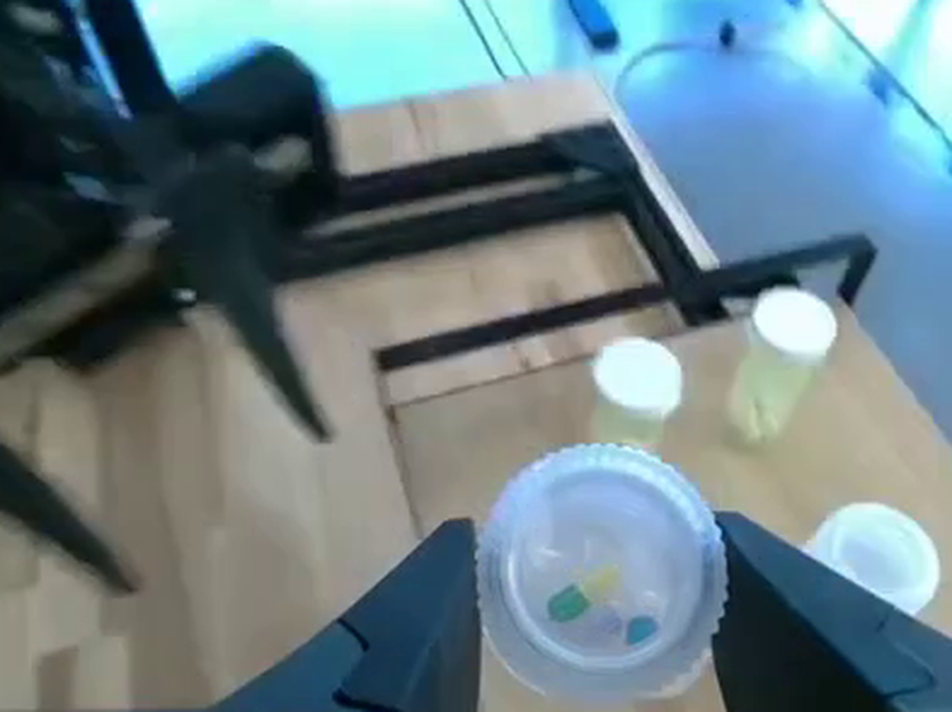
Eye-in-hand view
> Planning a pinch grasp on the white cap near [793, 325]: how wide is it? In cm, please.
2.6
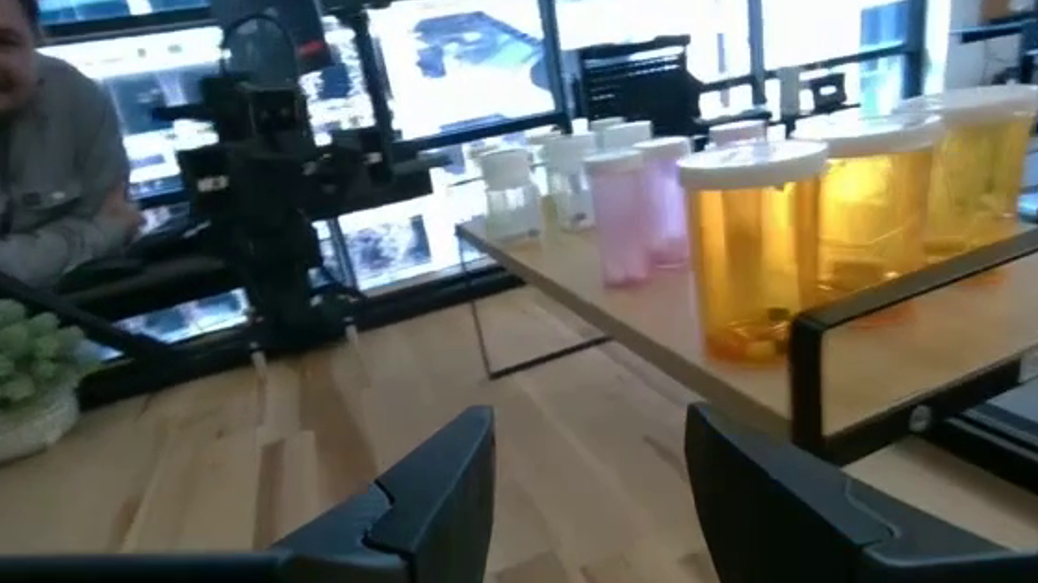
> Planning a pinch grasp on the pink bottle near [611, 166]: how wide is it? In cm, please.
2.3
